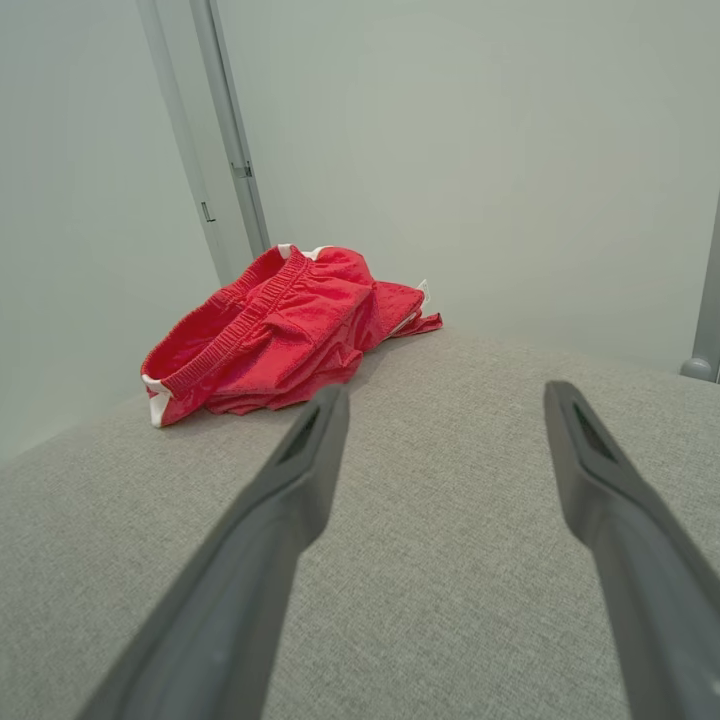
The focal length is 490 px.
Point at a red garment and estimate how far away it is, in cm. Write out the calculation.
Location: (274, 338)
Edges: (151, 406), (372, 278)
Span in pixels = √((372 - 151)² + (406 - 278)²) = 255 px
Real span ≈ 21.8 cm
Distance = focal length · real span / span in pixels = 490 · 21.8 / 255 = 41.9 cm
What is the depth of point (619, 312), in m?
0.727
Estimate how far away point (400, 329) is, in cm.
51.6
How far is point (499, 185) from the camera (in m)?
0.767
